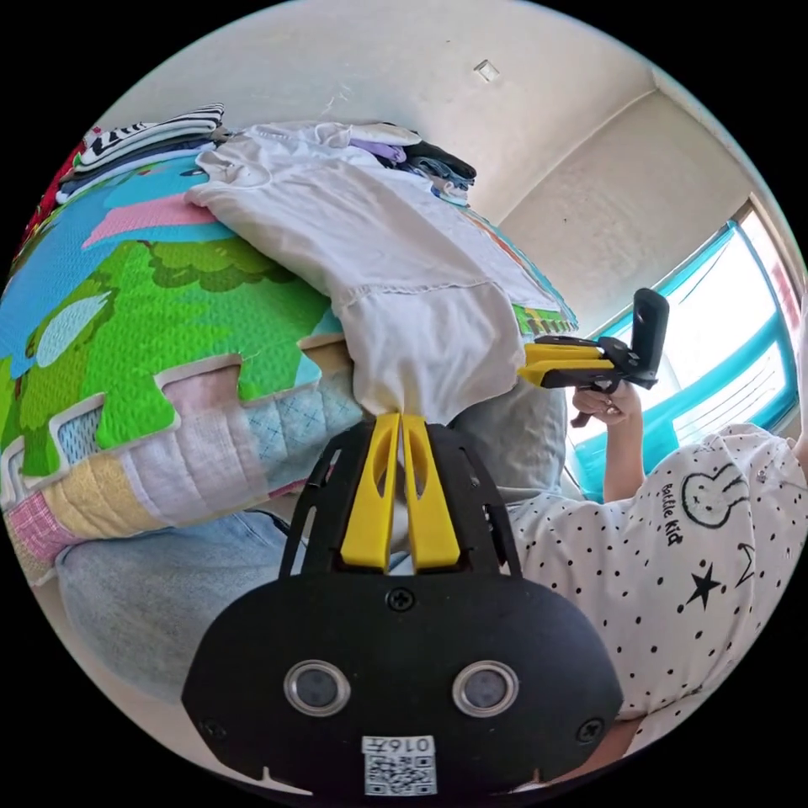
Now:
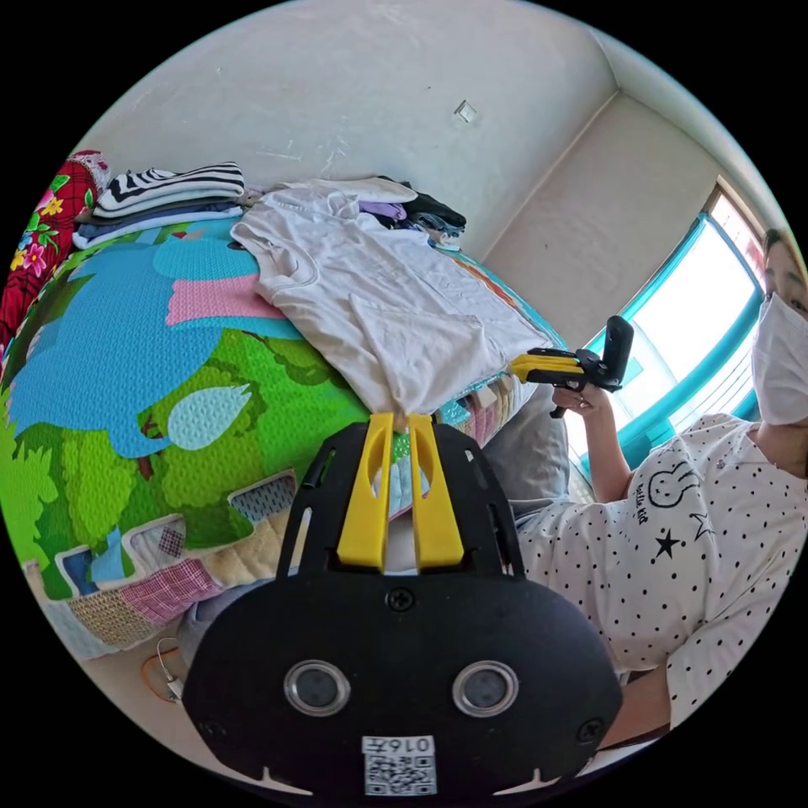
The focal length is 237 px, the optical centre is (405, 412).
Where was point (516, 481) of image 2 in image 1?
[499, 463]
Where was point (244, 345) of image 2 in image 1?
[129, 253]
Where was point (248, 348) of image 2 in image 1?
[131, 256]
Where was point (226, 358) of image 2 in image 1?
[107, 268]
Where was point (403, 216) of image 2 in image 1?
[402, 158]
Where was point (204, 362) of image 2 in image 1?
[89, 276]
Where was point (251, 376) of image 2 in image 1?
[118, 284]
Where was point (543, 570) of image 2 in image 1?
hidden
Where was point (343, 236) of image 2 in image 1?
[323, 164]
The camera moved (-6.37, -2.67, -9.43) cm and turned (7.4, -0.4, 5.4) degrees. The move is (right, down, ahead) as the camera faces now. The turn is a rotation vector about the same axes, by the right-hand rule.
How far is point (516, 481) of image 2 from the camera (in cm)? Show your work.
Match in image 1: (499, 463)
Lens distortion: too large to triangulate
Depth by eye: about 53.4 cm
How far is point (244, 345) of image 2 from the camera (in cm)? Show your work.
Match in image 1: (129, 253)
Lens distortion: too large to triangulate
Depth by eye: about 17.7 cm
